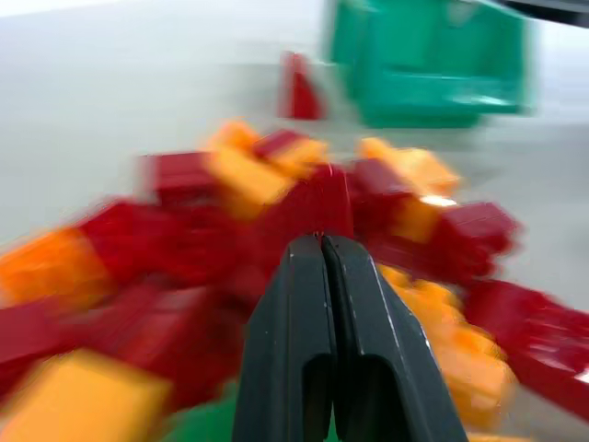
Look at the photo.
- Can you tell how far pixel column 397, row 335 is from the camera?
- Roughly 6.1 centimeters.
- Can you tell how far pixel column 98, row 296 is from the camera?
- Roughly 13.7 centimeters.
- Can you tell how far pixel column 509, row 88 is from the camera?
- Roughly 23.9 centimeters.
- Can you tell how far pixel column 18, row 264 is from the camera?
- Roughly 12.6 centimeters.
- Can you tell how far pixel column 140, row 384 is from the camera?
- Roughly 9.5 centimeters.
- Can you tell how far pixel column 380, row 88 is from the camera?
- Roughly 23.5 centimeters.
